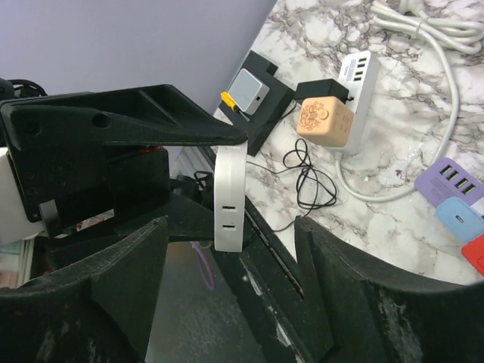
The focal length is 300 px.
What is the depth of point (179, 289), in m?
0.74
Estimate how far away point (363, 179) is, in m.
0.44
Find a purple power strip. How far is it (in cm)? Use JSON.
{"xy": [444, 181], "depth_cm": 33.0}
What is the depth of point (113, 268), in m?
0.09
